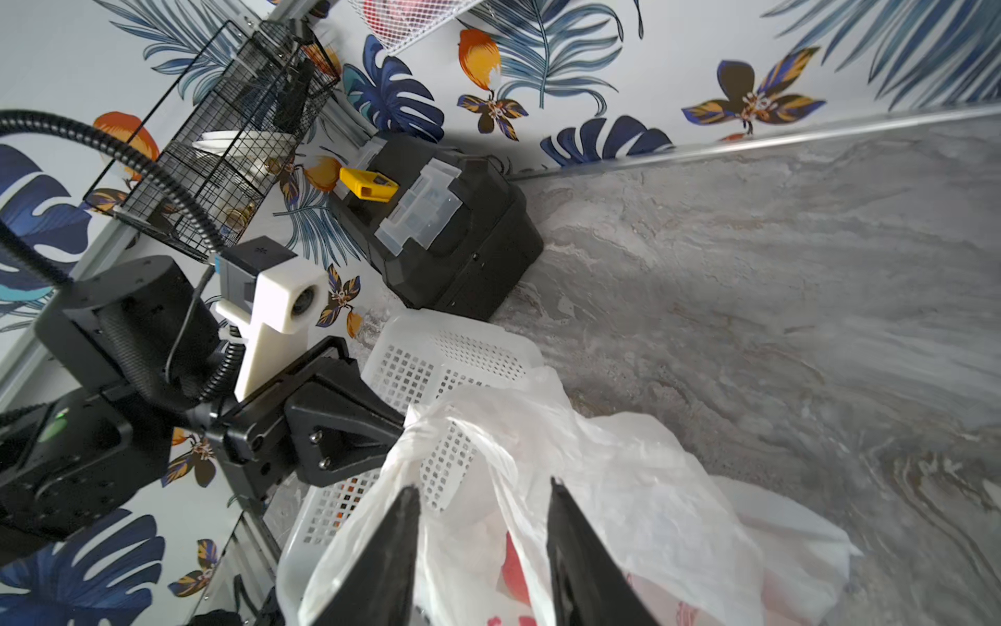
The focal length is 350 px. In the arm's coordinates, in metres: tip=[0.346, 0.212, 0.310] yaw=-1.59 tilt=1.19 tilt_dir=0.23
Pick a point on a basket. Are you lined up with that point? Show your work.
Basket: pixel (436, 350)
Where the gripper would land if lowered straight down: (672, 568)
Error right in the picture ≈ -0.245 m
Error up in the picture ≈ 0.250 m
Picture right, in the arm's axes = (cos(yaw), sin(yaw)) = (cos(-1.59), sin(-1.59)) = (-0.019, -1.000)
Picture up, in the arm's axes = (-sin(yaw), cos(yaw)) = (1.000, -0.019)
Move = error right × picture right + error up × picture up = -0.245 × (-0.019, -1.000) + 0.250 × (1.000, -0.019) = (0.255, 0.240) m
Goal = tip + move = (0.346, 0.212) + (0.255, 0.240) = (0.601, 0.452) m
Length of the move = √(0.255² + 0.240²) = 0.350 m
Lined up (within 0.02 m)? 0.350 ≥ 0.02, so no
